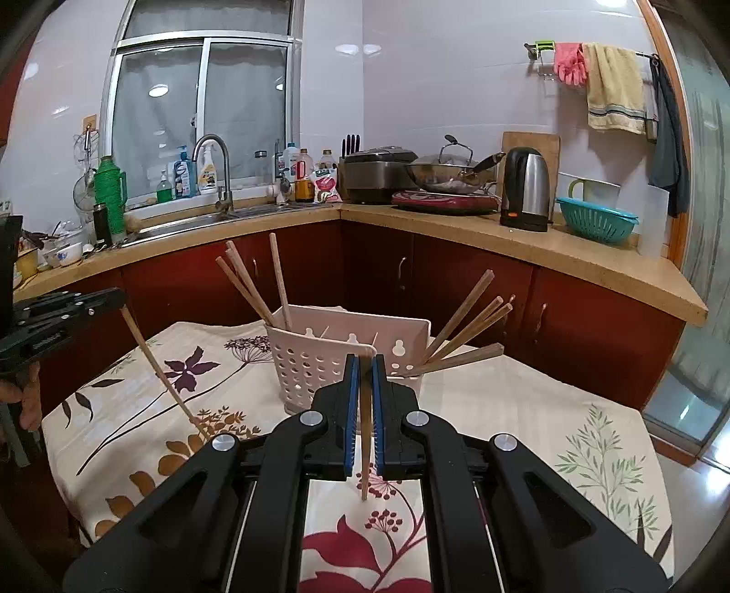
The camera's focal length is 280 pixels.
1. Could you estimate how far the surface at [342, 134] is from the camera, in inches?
59.6
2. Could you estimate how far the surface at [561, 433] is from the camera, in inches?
11.6
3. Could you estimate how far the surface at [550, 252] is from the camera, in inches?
18.7
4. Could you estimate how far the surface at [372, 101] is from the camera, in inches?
57.0
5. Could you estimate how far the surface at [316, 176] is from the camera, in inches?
48.7
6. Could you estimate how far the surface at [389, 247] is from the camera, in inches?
34.3
